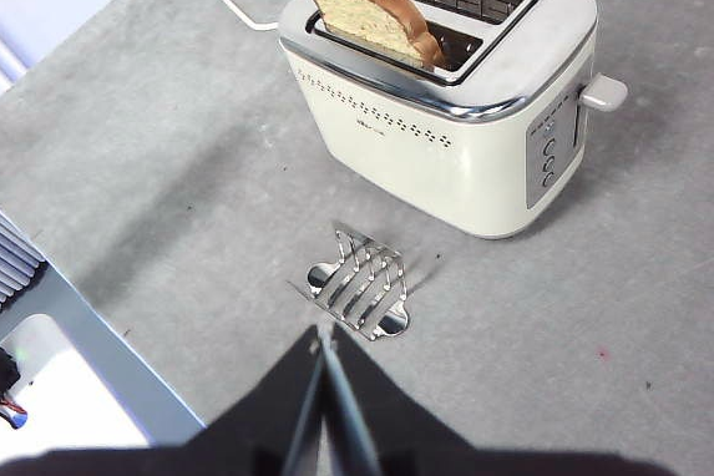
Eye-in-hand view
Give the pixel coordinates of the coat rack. Not visible.
